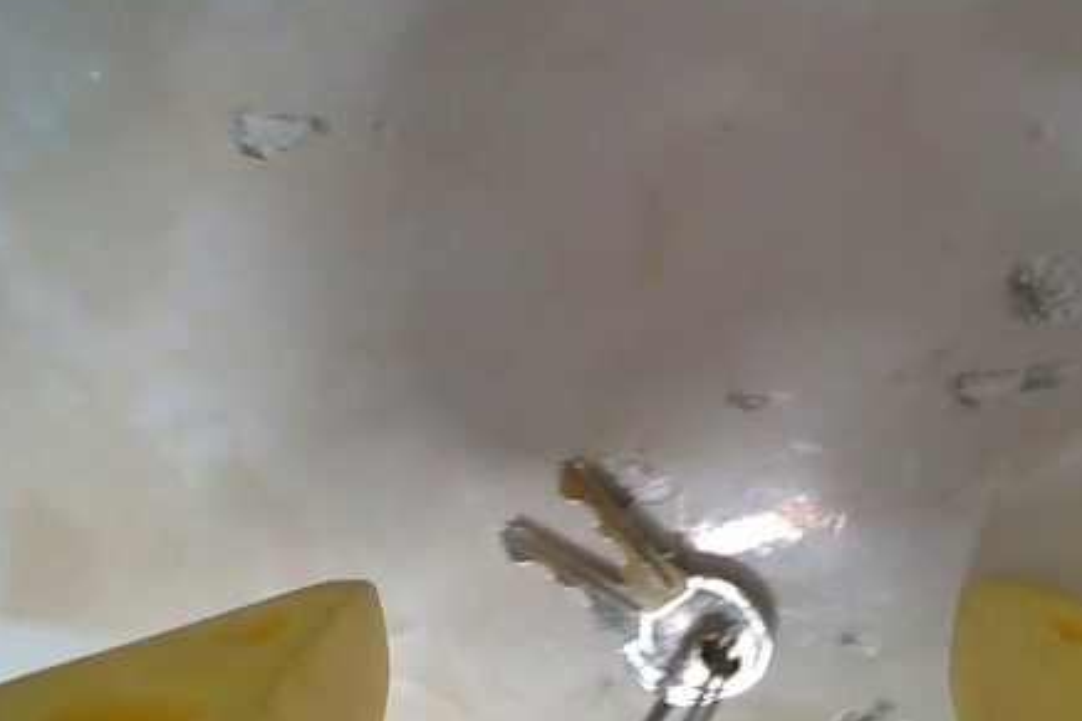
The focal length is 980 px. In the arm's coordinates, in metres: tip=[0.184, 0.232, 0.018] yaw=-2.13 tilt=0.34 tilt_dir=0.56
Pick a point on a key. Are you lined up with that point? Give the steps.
Key: pixel (644, 576)
Going straight down, the gripper lands at: (705, 553)
Error right in the image ≈ -0.007 m
Error up in the image ≈ -0.004 m
Image right, in the arm's axes = (cos(yaw), sin(yaw)) = (cos(-2.13), sin(-2.13)) = (-0.531, -0.848)
Image up, in the arm's axes = (-sin(yaw), cos(yaw)) = (0.848, -0.531)
Move = error right × image right + error up × image up = -0.007 × (-0.531, -0.848) + (-0.004) × (0.848, -0.531) = (0.000, 0.008) m
Target = tip + move = (0.184, 0.232) + (0.000, 0.008) = (0.184, 0.240) m
Distance to move = √(0.000² + 0.008²) = 0.008 m
Lined up (within 0.02 m)? 0.008 < 0.02, so yes
